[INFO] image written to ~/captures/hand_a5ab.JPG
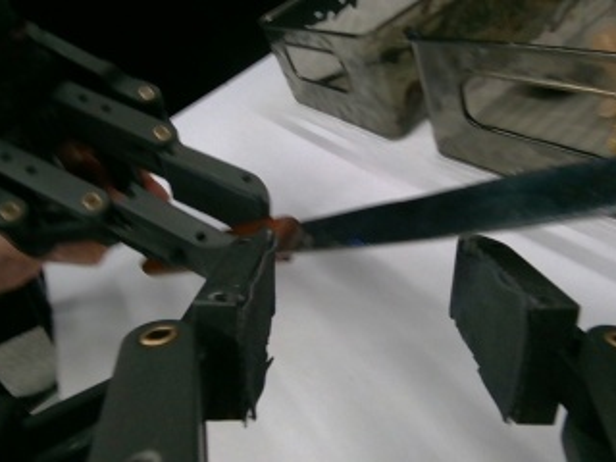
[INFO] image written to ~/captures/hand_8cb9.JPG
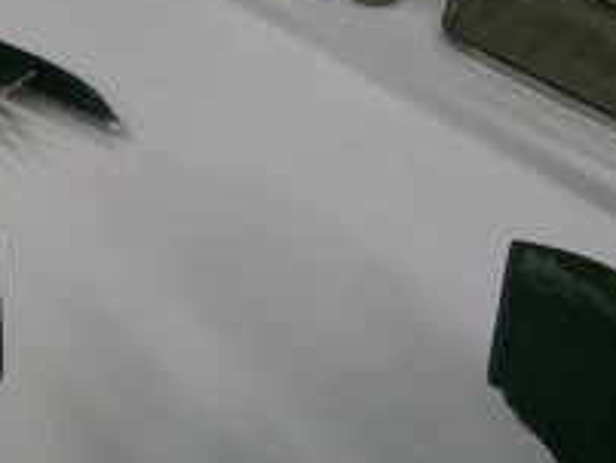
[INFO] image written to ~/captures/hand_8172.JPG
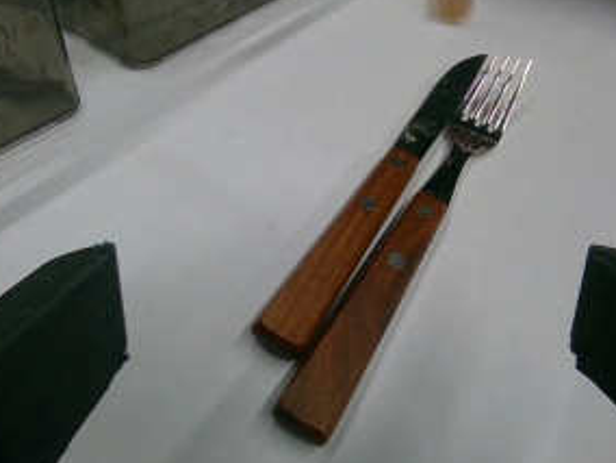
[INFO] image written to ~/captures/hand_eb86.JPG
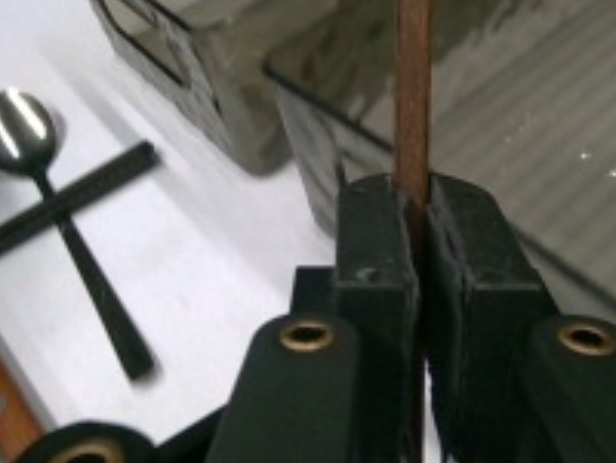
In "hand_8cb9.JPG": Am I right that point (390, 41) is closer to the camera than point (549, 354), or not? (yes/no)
No.

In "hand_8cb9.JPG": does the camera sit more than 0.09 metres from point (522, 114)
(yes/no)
Yes.

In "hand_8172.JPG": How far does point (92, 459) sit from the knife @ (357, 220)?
0.103 metres.

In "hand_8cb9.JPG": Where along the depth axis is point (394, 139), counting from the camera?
0.199 metres.

